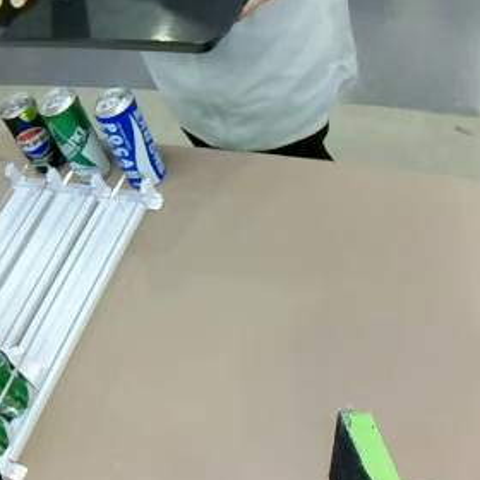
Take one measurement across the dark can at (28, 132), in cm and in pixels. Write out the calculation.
Physical span ≈ 10.8 cm
Endpoints: (11, 96), (46, 167)
Span in the image = √((46 − 11)² + (167 − 96)²) = 79 px
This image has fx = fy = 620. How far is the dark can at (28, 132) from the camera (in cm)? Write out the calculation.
Depth = focal length × physical span ÷ span in the image = 620 × 10.8 ÷ 79 = 84.8 cm
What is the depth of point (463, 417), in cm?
50.8
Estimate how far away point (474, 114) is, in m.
1.924
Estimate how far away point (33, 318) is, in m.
0.712
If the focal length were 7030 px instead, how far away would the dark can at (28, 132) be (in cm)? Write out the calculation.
Depth = focal length × physical span ÷ span in the image = 7030 × 10.8 ÷ 79 = 961.1 cm
